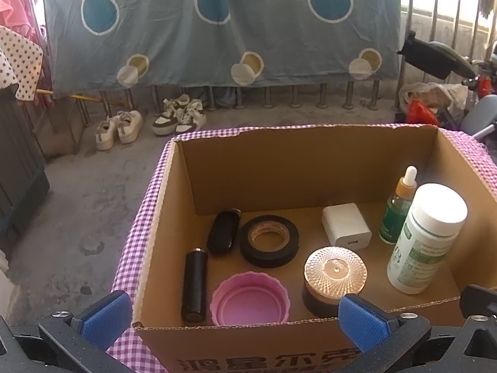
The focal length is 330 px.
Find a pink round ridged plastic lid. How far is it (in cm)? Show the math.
Position in the image: (252, 297)
Edge pixels: (211, 300), (288, 296)
Apparent span = √((288 − 211)² + (300 − 296)²) = 77 px
True span ≈ 6.8 cm
Depth = focal length × true span ÷ apparent span = 330 × 6.8 ÷ 77 = 29.1 cm
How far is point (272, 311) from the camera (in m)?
0.282
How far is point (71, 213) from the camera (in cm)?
111.9
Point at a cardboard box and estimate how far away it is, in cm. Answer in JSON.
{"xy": [290, 172], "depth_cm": 35.1}
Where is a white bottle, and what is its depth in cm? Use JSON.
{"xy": [437, 213], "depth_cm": 22.1}
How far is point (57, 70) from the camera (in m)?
1.340
